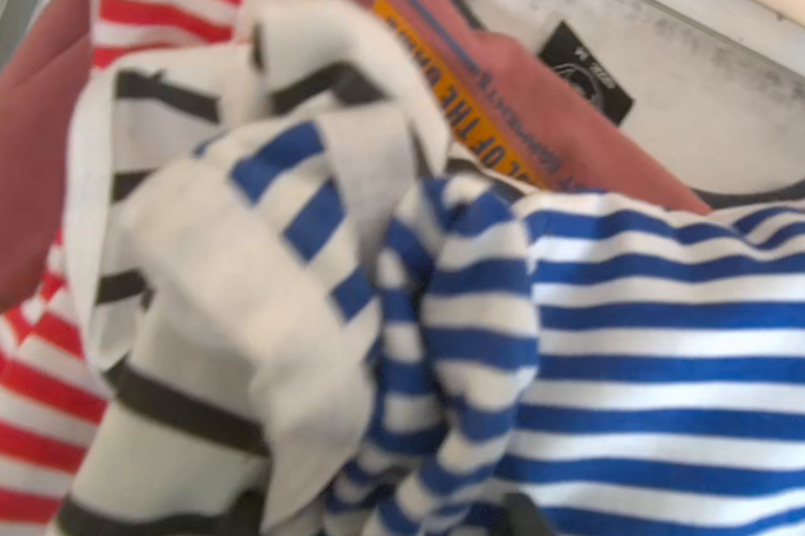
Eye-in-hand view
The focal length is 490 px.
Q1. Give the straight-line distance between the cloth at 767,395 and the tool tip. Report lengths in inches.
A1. about 3.1 in

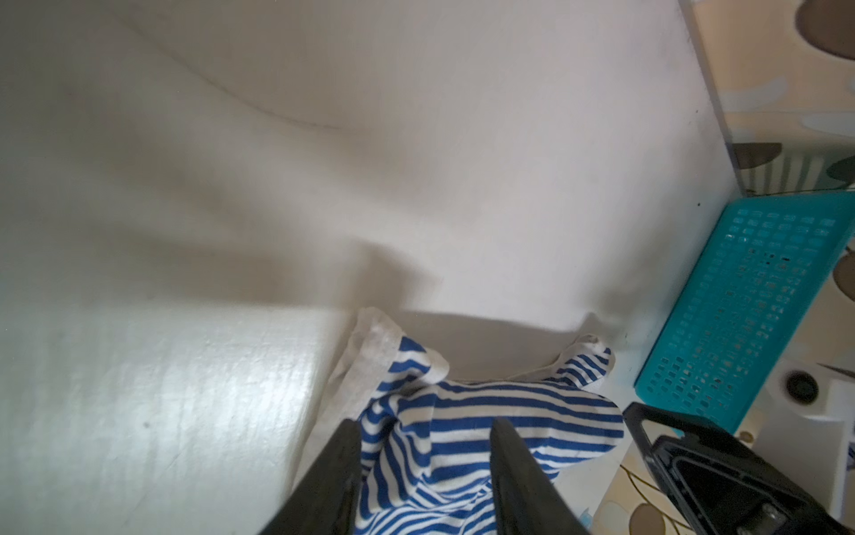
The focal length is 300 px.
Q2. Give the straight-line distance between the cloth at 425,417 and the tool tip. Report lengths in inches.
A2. about 1.3 in

